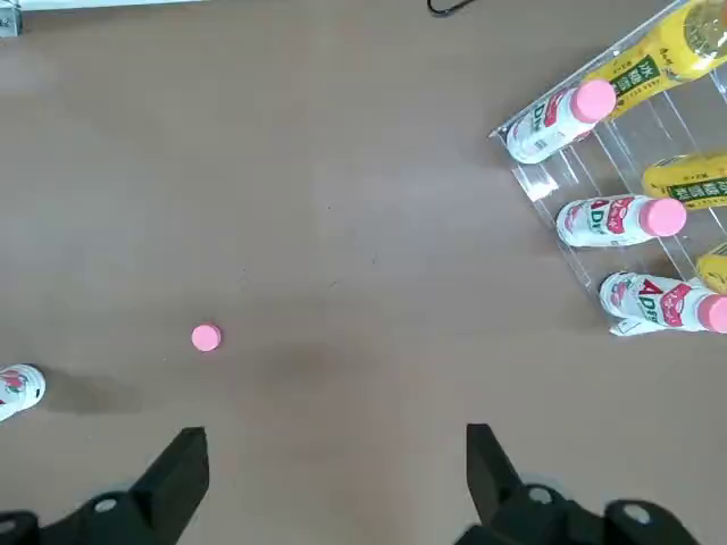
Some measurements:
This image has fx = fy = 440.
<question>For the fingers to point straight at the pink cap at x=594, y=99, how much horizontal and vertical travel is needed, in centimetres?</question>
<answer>right by 23.4 / up by 19.4</answer>
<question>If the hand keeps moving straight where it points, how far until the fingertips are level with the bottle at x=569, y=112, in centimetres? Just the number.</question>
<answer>31.8</answer>
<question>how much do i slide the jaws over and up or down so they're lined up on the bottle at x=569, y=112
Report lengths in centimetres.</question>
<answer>right by 21.8 / up by 18.5</answer>
